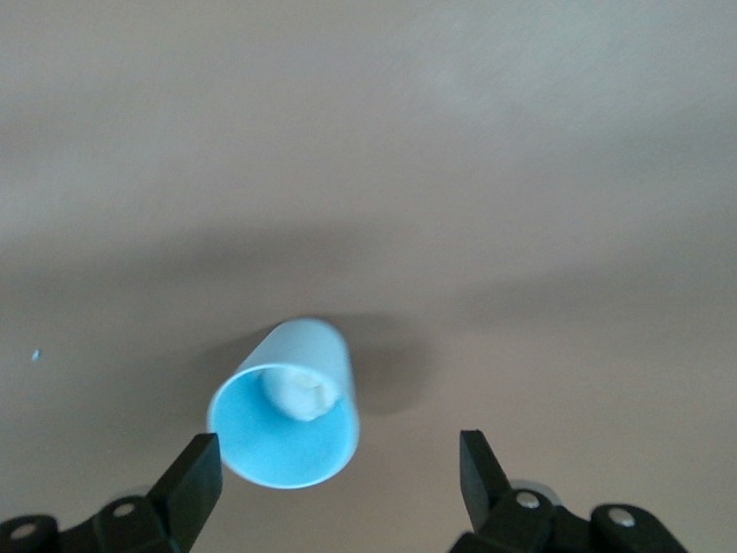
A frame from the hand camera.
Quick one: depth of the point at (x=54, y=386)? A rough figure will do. Roughly 31 centimetres.
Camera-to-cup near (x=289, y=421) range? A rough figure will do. 28 centimetres or so.
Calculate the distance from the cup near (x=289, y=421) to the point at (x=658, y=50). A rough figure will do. I get 31 centimetres.
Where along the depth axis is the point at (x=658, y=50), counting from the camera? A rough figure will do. I'd estimate 25 centimetres.
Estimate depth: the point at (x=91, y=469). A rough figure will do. That's 33 centimetres.
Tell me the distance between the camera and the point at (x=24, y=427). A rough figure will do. 32 centimetres.
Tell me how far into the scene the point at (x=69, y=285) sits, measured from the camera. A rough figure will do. Estimated at 29 centimetres.
